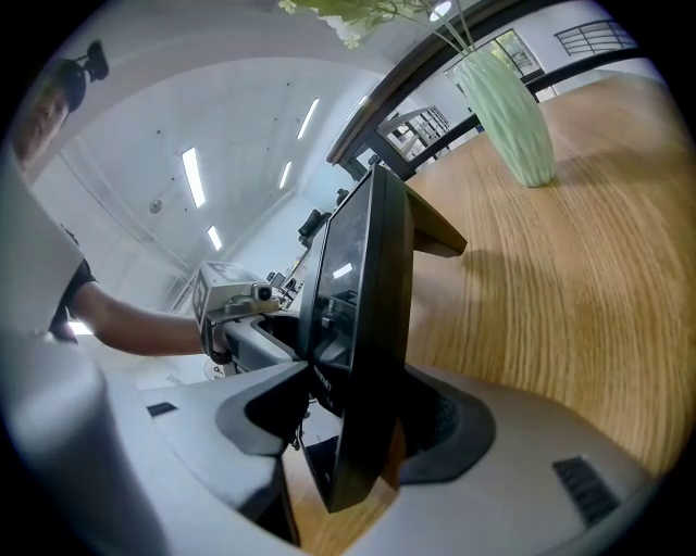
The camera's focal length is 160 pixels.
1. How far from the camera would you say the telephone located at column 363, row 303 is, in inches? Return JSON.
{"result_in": 3.4}
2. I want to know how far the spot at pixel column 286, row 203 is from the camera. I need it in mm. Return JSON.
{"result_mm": 5430}
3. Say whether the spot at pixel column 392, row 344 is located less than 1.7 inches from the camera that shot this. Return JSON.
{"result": false}
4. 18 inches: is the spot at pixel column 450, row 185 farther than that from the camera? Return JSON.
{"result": false}
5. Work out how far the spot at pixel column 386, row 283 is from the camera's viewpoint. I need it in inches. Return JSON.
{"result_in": 3.5}
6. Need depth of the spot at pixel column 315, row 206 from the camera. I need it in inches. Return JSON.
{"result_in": 224.5}
